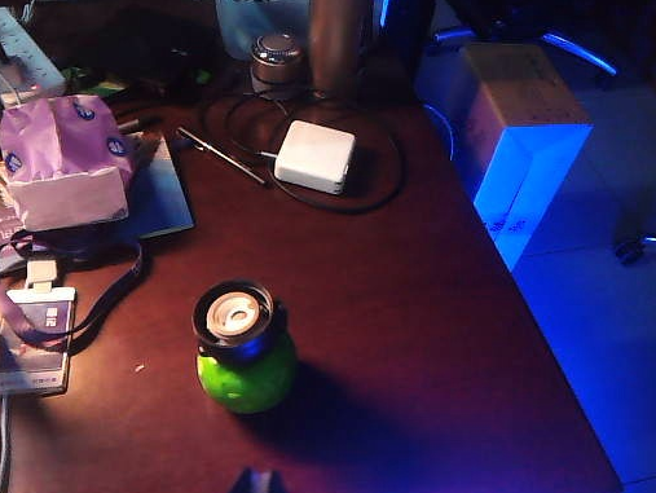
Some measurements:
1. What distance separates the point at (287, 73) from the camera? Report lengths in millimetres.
It's 728 mm away.
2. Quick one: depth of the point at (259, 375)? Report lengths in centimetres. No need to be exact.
Maybe 46 cm.
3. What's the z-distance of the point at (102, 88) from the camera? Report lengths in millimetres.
About 736 mm from the camera.
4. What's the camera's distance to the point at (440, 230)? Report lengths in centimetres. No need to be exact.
The point at (440, 230) sits about 65 cm away.
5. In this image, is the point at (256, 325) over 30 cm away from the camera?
yes
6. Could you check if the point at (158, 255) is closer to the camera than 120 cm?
yes
